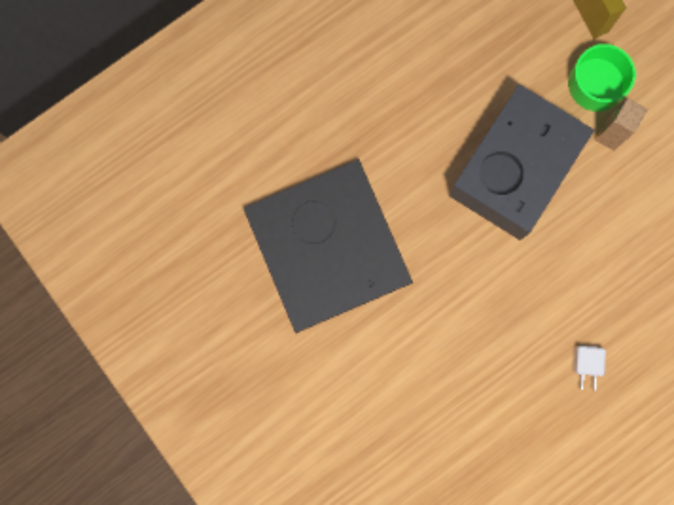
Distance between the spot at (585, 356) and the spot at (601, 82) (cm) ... 28.9
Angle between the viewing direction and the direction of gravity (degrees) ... 8
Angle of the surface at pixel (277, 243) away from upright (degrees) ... 90
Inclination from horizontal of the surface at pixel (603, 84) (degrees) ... 0
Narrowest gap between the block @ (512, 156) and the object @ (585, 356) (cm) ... 12.1
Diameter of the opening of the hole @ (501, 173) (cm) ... 4.4
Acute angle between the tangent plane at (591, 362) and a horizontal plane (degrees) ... 1
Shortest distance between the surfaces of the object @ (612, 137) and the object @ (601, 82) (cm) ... 0.8
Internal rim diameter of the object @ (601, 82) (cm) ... 5.6
